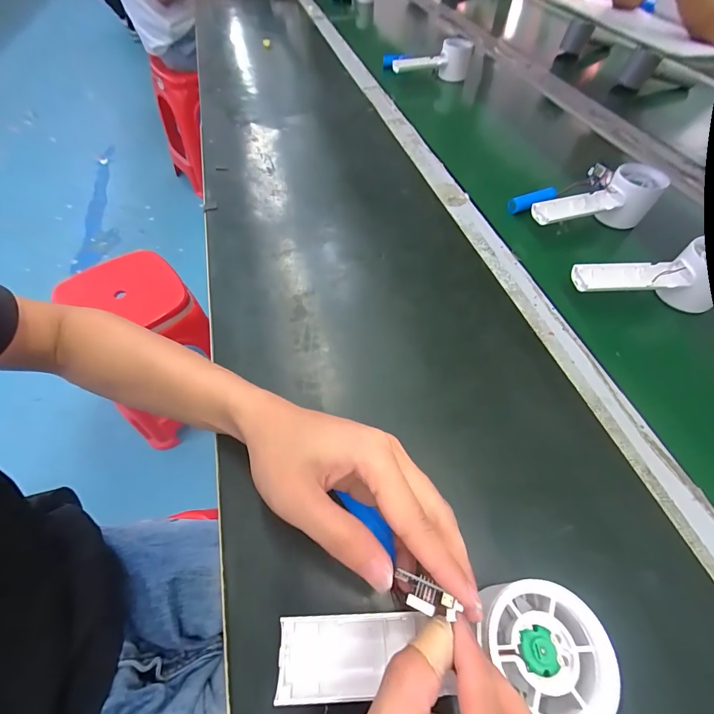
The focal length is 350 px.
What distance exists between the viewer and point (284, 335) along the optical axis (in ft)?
1.111

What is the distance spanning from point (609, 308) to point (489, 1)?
5.038 ft

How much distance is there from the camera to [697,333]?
37.8 cm

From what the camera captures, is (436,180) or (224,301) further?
(436,180)

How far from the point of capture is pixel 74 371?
296mm

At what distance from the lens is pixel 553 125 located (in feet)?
3.976

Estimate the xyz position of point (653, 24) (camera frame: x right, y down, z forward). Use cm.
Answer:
(86.8, -97.5, 102.6)

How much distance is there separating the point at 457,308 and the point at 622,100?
2.545ft

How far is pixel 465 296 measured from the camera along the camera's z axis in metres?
0.374

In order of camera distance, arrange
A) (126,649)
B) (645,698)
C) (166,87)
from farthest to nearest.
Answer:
1. (166,87)
2. (126,649)
3. (645,698)

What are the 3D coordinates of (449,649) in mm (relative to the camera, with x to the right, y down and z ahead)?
(39, 125, 150)

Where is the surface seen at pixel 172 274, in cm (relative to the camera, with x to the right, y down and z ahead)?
(-43.6, -19.4, 82.8)

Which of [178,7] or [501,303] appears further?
[178,7]

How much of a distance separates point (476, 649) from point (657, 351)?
407 millimetres

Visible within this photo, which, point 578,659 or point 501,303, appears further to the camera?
point 501,303

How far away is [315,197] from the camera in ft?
1.518

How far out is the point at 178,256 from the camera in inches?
56.36

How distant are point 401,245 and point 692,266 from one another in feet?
0.957

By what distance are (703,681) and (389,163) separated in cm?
58.8

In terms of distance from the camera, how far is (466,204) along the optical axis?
0.458 meters

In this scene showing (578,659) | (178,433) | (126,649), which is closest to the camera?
(578,659)

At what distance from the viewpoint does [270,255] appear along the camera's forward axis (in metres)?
0.407

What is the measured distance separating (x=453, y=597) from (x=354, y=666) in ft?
0.231
